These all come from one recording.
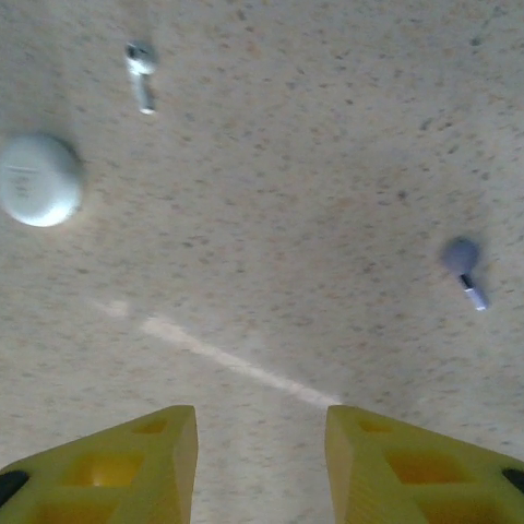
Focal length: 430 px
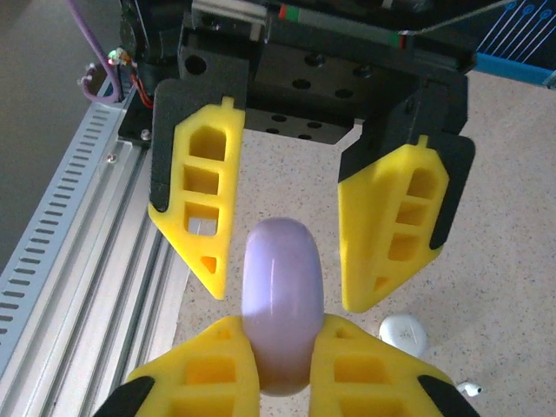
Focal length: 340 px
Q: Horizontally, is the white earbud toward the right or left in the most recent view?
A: right
